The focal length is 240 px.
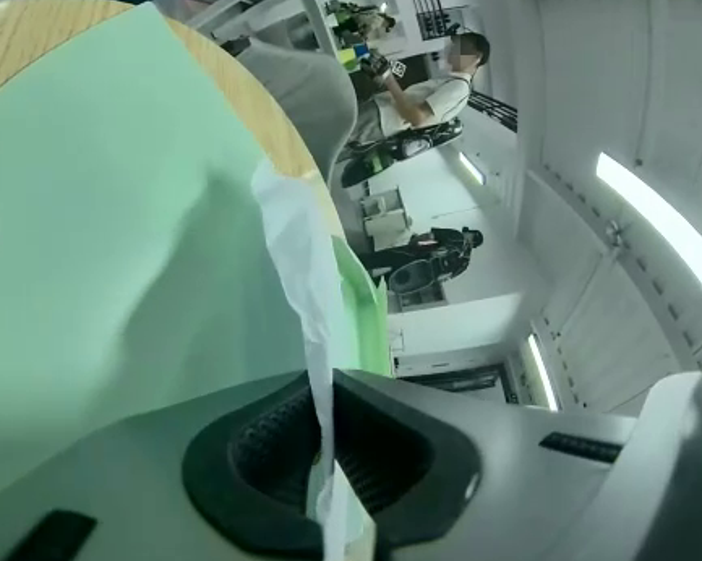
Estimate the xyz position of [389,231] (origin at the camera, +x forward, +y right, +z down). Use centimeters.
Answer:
(423.0, 68.9, -85.4)

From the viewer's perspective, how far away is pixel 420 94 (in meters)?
1.08

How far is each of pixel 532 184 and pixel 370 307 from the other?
3.61 meters

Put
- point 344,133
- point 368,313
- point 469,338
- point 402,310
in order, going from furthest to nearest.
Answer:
point 469,338 → point 402,310 → point 344,133 → point 368,313

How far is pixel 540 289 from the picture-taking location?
3.03m

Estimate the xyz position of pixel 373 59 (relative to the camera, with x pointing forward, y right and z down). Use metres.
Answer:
(0.965, 0.155, -1.112)

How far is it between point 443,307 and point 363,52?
2.96m

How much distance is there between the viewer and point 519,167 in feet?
9.04

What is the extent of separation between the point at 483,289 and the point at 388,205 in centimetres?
217.1

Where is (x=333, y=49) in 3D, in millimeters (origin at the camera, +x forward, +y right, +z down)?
(831, -44, -1042)

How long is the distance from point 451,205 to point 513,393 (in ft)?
12.38

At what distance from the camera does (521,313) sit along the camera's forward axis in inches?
134.81

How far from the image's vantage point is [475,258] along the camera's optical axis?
11.656 feet

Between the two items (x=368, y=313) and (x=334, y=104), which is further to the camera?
(x=334, y=104)

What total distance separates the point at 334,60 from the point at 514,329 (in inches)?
174.64

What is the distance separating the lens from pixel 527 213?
314.8 centimetres

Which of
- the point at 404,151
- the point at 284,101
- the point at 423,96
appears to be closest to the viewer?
the point at 284,101

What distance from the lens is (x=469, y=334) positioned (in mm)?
3765

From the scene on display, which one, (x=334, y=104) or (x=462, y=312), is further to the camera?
(x=462, y=312)

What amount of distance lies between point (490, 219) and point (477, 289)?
1468mm

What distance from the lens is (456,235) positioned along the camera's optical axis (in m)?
2.40

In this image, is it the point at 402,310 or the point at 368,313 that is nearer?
the point at 368,313

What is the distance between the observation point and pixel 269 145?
22.9cm
